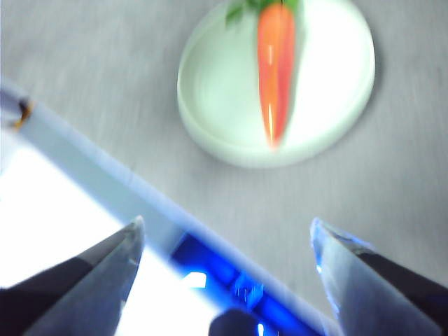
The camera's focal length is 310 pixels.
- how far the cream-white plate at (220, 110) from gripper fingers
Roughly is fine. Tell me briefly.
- The fingertips are 233 millimeters from the cream-white plate.
